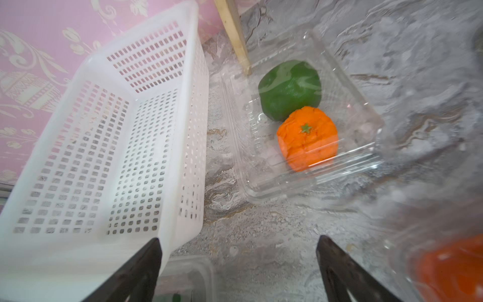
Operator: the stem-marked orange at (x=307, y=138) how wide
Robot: 2.2in
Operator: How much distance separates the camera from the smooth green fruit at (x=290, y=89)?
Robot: 7.5in
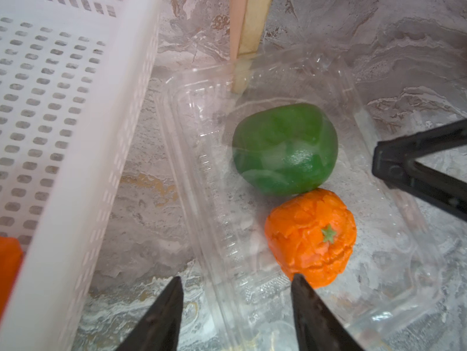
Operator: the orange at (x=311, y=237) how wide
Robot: 2.3in
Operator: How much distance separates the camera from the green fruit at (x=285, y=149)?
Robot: 4.7in
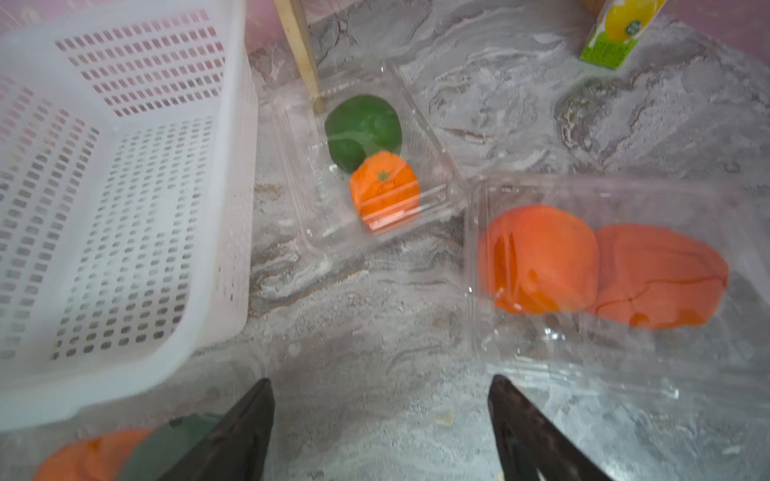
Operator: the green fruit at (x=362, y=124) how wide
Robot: 2.7in
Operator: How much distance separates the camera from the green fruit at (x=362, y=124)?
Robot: 9.5in
